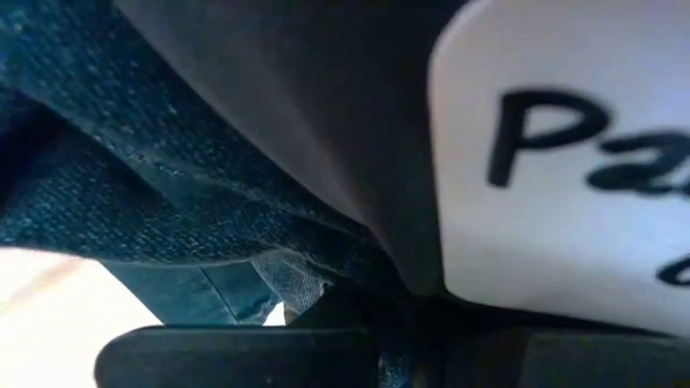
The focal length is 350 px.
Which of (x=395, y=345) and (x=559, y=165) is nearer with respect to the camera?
(x=559, y=165)

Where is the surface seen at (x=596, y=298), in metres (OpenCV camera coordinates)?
(0.038, 0.015, 0.053)

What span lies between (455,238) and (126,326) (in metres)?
0.313

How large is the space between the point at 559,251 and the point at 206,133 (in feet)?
0.193

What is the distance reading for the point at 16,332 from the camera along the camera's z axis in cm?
23.2

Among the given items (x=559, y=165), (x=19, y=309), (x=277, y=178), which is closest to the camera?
(x=559, y=165)

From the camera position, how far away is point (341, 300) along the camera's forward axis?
68 mm

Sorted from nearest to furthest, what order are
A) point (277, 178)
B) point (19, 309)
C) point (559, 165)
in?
point (559, 165) → point (277, 178) → point (19, 309)

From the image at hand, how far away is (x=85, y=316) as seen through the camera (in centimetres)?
26.2

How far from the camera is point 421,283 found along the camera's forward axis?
2.46 inches

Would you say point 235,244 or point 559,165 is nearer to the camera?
point 559,165

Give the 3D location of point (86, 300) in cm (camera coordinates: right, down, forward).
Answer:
(-20.1, 7.8, 26.5)

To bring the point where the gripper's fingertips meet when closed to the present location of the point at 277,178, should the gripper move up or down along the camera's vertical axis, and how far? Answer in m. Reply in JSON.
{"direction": "up", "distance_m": 0.023}

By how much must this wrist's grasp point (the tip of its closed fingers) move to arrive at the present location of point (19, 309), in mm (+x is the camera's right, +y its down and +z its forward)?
(-234, 57, 126)

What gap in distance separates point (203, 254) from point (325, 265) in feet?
0.097

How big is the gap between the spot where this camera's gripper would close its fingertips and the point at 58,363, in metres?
0.270

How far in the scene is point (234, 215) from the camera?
0.075 m

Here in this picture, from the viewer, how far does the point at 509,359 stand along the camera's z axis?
0.038 m

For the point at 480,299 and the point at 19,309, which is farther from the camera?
the point at 19,309

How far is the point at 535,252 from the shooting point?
51 millimetres

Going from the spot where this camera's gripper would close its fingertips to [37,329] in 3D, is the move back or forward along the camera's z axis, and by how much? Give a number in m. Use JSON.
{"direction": "forward", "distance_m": 0.130}

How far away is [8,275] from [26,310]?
0.027 metres

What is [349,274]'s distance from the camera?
0.242ft

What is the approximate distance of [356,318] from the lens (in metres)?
0.061

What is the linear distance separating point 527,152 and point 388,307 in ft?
0.141

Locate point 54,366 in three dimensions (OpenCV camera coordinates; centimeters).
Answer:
(-20.5, 11.8, 24.1)
